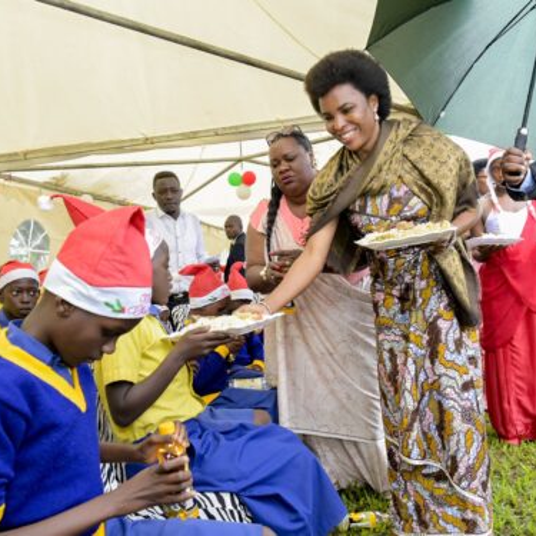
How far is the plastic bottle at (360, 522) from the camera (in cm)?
305.5
